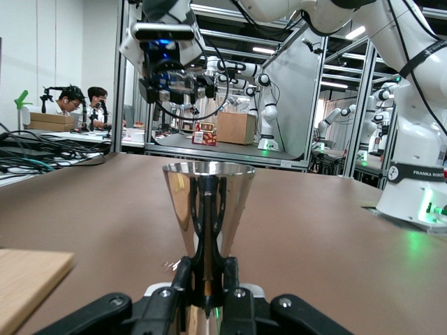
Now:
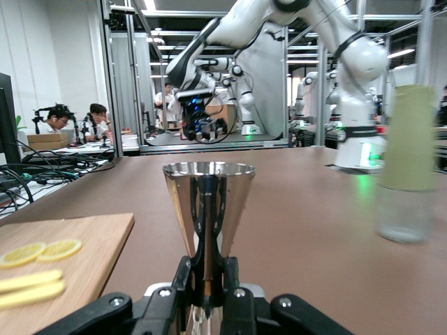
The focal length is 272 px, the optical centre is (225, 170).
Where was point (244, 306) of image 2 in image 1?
on the gripper
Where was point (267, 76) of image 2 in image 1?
[296, 90]
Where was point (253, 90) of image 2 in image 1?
[278, 103]
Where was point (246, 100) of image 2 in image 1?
[268, 112]
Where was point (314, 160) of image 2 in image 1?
[345, 197]
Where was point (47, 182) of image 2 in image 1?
[9, 170]
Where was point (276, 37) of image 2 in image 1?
[313, 48]
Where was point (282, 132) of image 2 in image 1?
[303, 153]
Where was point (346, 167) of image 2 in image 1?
[393, 216]
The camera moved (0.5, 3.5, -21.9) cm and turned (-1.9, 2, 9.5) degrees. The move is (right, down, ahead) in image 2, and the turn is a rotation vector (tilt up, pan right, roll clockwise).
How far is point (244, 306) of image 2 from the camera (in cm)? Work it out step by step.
Match in image 1: it moves with the camera, so can't triangulate
Depth by eye ≈ 10.8 cm
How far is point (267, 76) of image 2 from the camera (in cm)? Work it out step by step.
Match in image 1: (296, 90)
Lens distortion: small
Corrected for the turn = (296, 90) rotated by (1.9, -2, -9.5) degrees = (272, 71)
Disparity in x = 272 − 267 = 5 px, too small to triangulate
Depth by eye ≈ 265.8 cm
